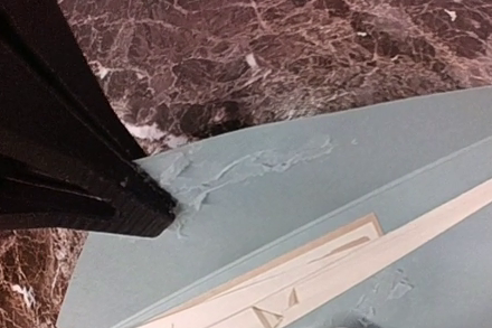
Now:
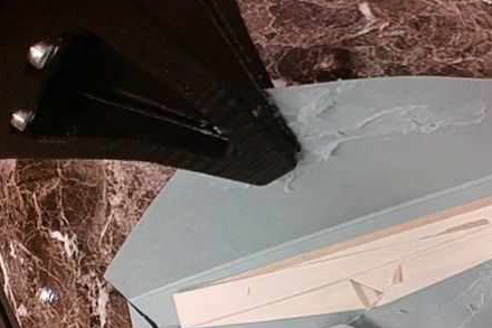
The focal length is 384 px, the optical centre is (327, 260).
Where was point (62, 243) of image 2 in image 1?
[21, 295]
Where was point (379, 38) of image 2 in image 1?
[263, 86]
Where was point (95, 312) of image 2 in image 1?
out of view
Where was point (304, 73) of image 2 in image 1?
[201, 128]
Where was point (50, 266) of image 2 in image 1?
[14, 317]
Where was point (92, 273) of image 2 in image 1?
[48, 321]
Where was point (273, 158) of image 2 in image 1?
[151, 215]
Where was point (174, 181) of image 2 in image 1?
[91, 239]
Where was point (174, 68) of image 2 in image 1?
[49, 167]
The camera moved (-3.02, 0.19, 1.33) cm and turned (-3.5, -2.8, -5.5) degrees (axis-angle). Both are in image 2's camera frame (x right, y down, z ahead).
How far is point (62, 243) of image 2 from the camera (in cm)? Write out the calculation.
In image 1: (21, 295)
Lens distortion: too large to triangulate
Depth ≈ 17.6 cm
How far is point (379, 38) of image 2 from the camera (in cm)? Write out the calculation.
In image 1: (263, 86)
Lens distortion: too large to triangulate
Depth ≈ 12.2 cm
